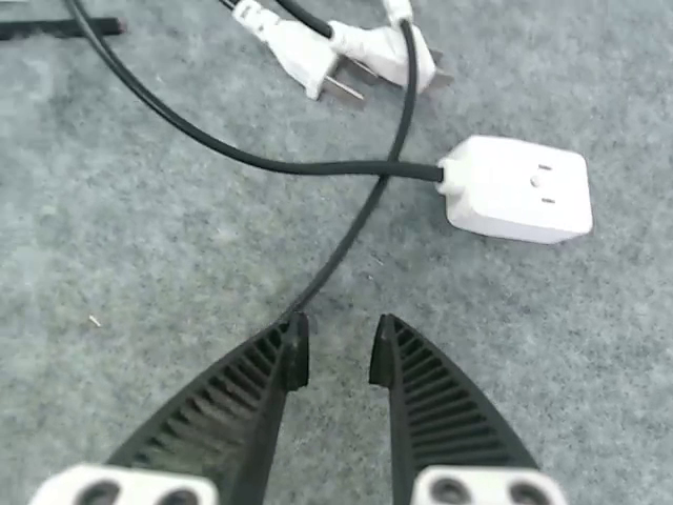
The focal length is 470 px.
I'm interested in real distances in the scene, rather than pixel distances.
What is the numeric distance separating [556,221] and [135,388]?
14.2cm

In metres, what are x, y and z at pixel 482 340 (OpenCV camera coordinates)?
(0.048, 0.031, 0.168)

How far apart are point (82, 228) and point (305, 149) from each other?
0.246 feet

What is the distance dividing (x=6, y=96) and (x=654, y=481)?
256 mm

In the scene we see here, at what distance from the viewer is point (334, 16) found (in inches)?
7.21

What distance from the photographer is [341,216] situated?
0.540 ft

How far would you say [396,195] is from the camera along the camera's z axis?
17.2 centimetres

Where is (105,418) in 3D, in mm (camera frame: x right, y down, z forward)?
(-68, 46, 134)

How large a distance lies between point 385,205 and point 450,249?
2.9cm

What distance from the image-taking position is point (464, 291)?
170mm

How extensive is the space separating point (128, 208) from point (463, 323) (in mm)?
117

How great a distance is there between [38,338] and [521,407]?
0.154 m

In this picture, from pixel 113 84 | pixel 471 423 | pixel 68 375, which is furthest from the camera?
pixel 113 84

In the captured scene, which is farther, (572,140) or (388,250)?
(572,140)

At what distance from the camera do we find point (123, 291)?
0.142 m

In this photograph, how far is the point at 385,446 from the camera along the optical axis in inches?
5.95

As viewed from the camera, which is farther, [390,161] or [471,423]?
[390,161]

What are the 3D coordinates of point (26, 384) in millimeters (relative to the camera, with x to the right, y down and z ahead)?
(-88, 36, 131)

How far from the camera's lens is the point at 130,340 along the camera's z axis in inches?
5.49

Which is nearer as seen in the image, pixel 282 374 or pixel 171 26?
pixel 282 374

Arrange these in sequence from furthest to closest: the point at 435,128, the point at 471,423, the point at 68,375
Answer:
the point at 435,128, the point at 68,375, the point at 471,423

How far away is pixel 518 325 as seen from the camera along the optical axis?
173 mm

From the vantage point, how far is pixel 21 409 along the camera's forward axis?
12.9cm
